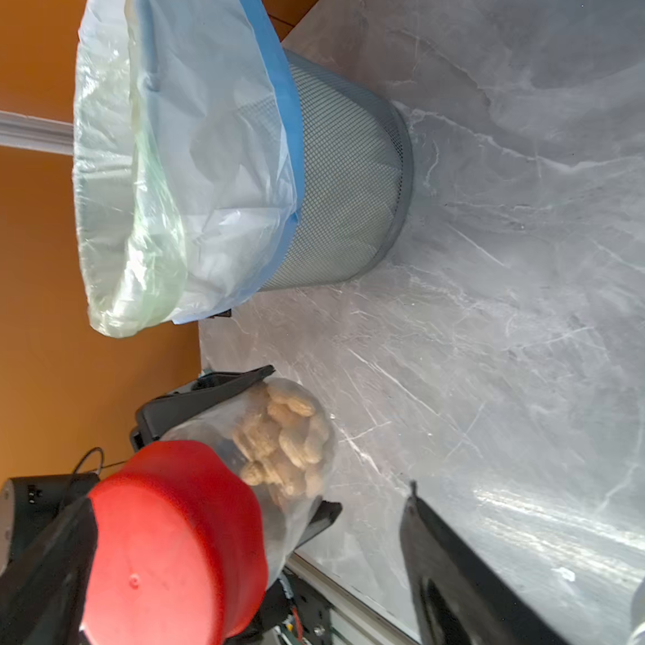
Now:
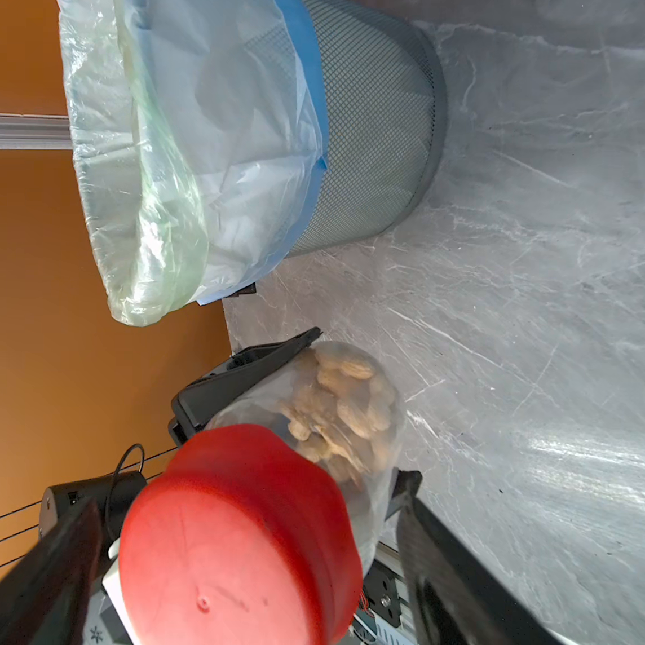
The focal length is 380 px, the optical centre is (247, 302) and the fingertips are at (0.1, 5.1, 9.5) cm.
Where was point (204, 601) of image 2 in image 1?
[135, 579]
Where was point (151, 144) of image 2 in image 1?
[146, 185]
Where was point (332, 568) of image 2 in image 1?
[242, 566]
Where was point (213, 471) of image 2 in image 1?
[159, 474]
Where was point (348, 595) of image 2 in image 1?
[252, 590]
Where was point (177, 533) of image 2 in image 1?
[122, 521]
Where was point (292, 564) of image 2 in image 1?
[207, 555]
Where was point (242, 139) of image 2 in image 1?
[227, 189]
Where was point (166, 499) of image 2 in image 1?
[117, 492]
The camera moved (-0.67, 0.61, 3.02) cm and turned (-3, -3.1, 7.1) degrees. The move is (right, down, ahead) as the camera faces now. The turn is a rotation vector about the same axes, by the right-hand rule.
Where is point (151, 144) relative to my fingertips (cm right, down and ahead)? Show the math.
Same point in image 1: (146, 185)
Lens distortion: small
Corrected for the turn = (146, 185) rotated by (3, 3.1, -7.1) degrees = (151, 177)
Parallax in y = 177 - 144 = 33 px
Pixels from centre = 177 - 302 = -125 px
Depth = (focal length * move down - pixels from centre * move ahead) / parallax = (380 * 0.61 - (-125) * 3.02) / 33 = (231.8 - (-377.5)) / 33 = 609.3 / 33 = 18.5 cm
Right of the camera: about -4.7 cm
Down from the camera: about -7.2 cm
Offset = (right, down, depth) - fingertips = (-4.7, -7.2, 18.5) - (0.1, 5.1, 9.5) = (-4.8, -12.3, 9.0) cm
Would closing now pinch that exact spot? no
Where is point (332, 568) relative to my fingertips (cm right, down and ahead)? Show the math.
Same point in image 1: (242, 566)
Lens distortion: small
Corrected for the turn = (242, 566) rotated by (3, 3.1, -7.1) degrees = (293, 536)
Parallax in x = 293 - 332 = -39 px
Pixels from centre = 293 - 247 = 46 px
Depth = (focal length * move right - pixels from centre * move ahead) / parallax = (380 * (-0.67) - 46 * 3.02) / (-39) = (-254.6 - 138.92) / (-39) = -393.52 / (-39) = 10.1 cm
Right of the camera: about 2.3 cm
Down from the camera: about 6.6 cm
Offset = (right, down, depth) - fingertips = (2.3, 6.6, 10.1) - (0.1, 5.1, 9.5) = (2.2, 1.5, 0.6) cm
Would closing now pinch that exact spot? maybe
